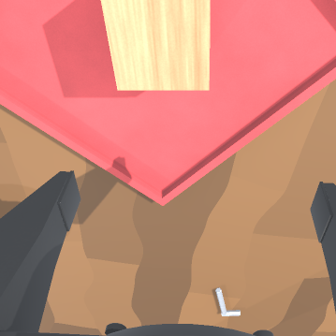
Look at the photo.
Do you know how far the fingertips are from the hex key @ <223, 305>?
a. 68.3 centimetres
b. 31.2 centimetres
b.
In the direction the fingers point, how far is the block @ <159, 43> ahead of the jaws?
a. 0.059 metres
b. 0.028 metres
a.
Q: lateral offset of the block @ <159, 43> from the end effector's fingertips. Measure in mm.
left: 19 millimetres
